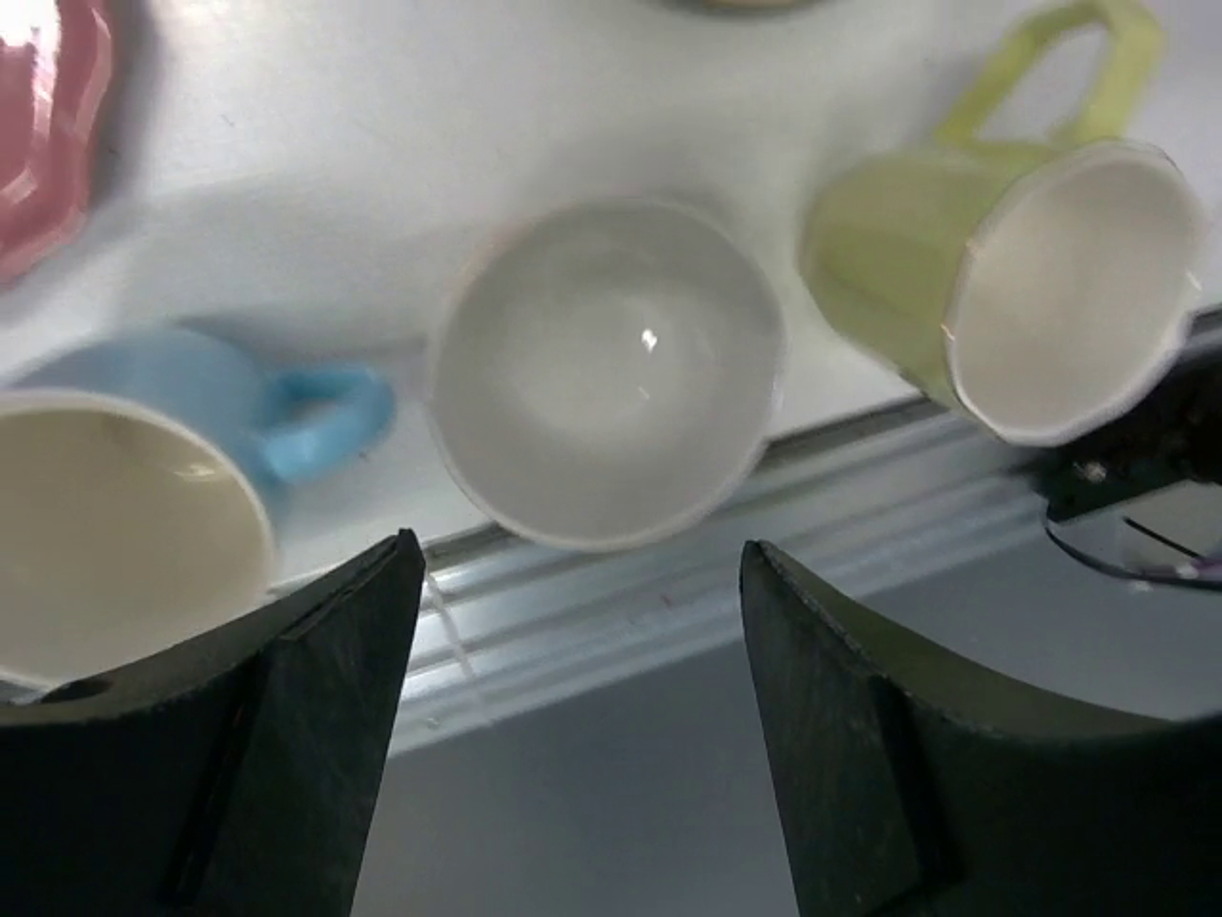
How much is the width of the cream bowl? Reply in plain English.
From the image, the width of the cream bowl is estimated at 116 mm.
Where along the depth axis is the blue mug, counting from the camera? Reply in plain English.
The camera sees the blue mug at a depth of 223 mm.
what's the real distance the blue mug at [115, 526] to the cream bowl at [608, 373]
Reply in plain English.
Measured in 3D, the distance from the blue mug to the cream bowl is 177 mm.
